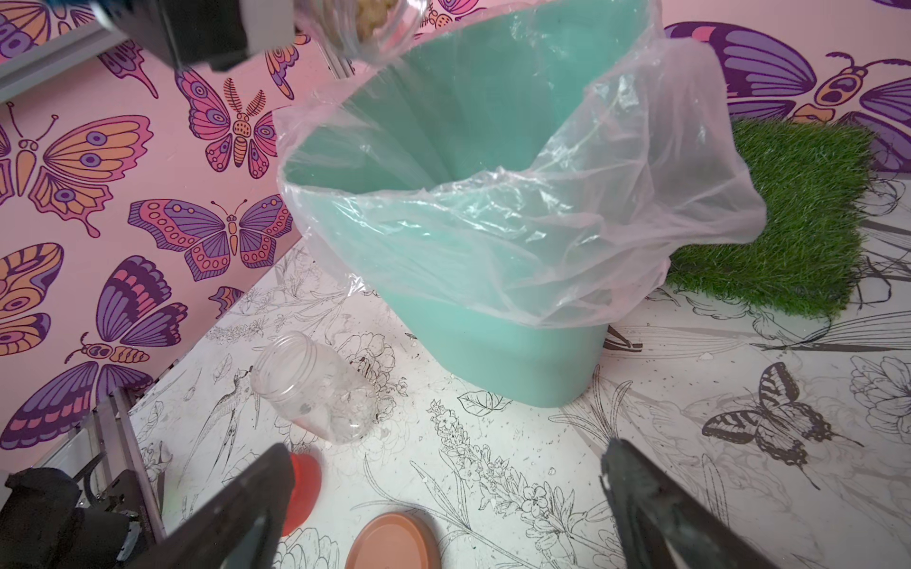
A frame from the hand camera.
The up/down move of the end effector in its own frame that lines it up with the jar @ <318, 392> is 136mm down.
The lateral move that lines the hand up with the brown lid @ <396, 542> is 45mm left.
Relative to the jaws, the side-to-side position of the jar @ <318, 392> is 124mm left.
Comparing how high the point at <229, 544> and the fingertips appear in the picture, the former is lower.
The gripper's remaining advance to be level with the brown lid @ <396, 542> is 90mm.
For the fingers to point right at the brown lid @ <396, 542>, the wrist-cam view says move down.
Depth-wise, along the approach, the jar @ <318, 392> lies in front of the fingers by 162mm.
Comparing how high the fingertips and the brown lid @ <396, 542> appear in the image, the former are higher.
